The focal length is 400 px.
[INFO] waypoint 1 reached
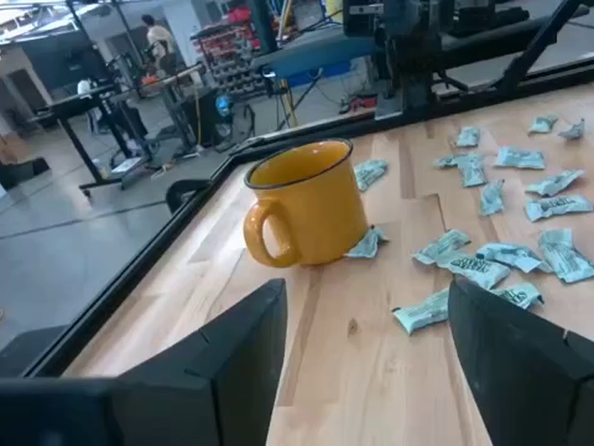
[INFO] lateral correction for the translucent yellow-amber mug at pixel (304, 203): left
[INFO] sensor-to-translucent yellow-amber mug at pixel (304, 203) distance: 13.0 in
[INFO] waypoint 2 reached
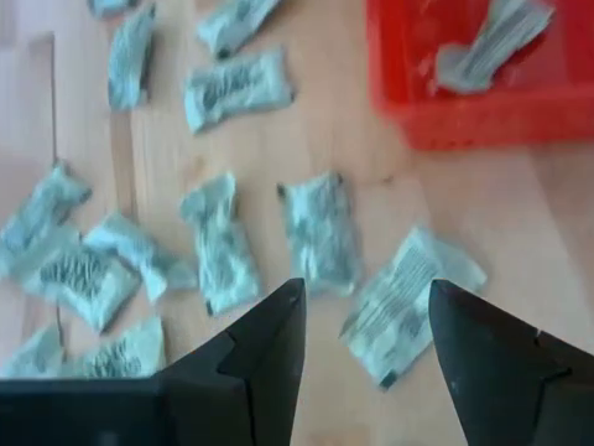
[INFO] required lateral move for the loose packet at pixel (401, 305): right
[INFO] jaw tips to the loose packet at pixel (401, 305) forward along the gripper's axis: 1.7 in
